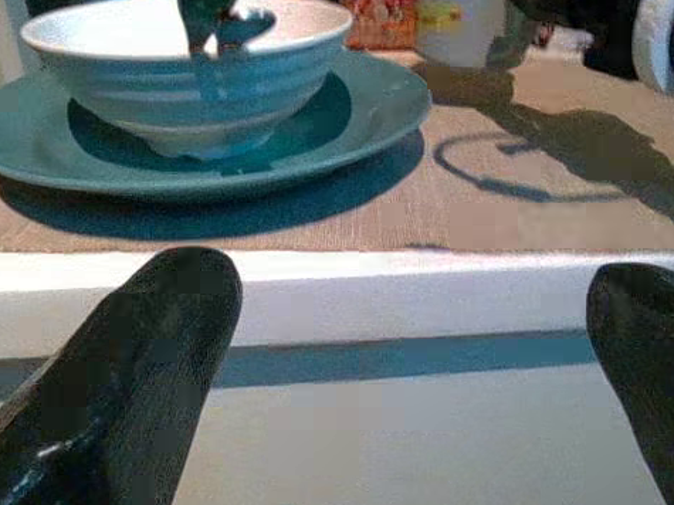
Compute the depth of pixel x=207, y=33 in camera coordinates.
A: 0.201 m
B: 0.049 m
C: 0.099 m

A

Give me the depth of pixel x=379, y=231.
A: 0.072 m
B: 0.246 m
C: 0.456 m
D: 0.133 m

B

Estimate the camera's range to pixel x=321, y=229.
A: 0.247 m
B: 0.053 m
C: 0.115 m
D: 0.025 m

A

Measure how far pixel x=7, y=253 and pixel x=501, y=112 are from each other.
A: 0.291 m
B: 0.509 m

A

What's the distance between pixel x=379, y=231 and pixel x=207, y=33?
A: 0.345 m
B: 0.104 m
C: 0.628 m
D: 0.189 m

B

